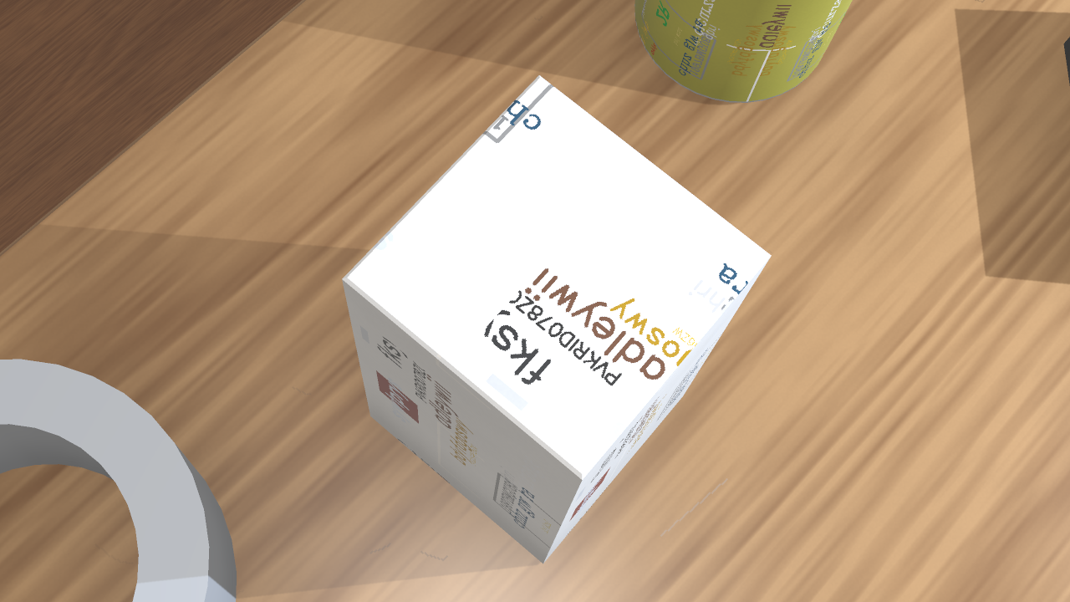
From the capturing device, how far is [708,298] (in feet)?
0.970

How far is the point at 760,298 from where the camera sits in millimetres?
426

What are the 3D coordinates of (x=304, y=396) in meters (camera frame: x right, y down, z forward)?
(-0.069, 0.029, 0.406)

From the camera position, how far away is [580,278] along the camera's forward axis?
0.295m

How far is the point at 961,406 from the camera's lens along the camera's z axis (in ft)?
1.372

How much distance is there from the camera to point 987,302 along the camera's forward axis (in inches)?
16.93

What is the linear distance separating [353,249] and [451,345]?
0.142 meters

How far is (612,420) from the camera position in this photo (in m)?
0.285

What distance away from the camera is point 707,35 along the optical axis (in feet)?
1.349

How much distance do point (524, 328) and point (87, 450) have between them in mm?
131

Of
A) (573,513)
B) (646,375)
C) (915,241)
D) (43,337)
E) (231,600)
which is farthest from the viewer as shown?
(915,241)

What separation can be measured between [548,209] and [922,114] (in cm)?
20.0

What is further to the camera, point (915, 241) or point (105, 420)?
point (915, 241)

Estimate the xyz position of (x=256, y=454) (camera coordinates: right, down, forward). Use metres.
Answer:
(-0.082, 0.045, 0.400)

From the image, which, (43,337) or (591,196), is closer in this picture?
(591,196)

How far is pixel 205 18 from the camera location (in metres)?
1.285

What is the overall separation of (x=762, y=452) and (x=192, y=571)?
0.170 meters
